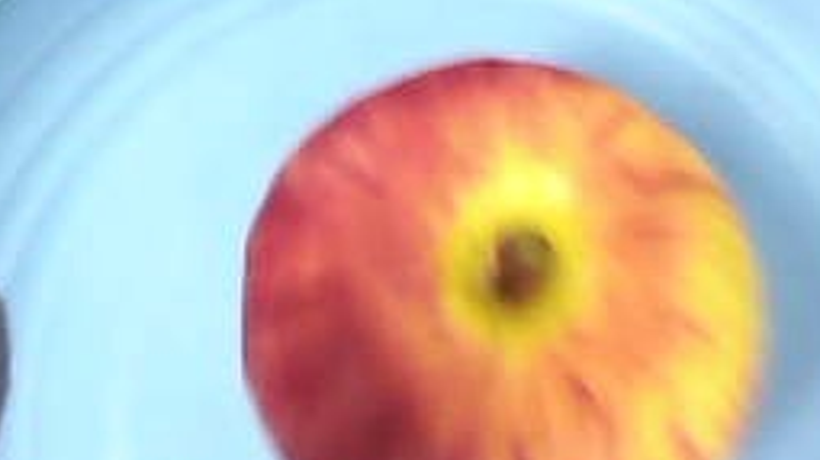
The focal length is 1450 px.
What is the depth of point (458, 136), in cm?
18.9
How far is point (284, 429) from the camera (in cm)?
18.7
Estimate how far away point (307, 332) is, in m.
0.18
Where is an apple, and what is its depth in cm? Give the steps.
Position in the image: (506, 320)
Edges: (272, 437), (735, 205)
Size in pixels = √((735 − 272)² + (437 − 205)²) = 518 px
Real size ≈ 6.8 cm
Distance from the camera = focal length × real size ÷ size in pixels = 1450 × 6.8 ÷ 518 = 19.0 cm
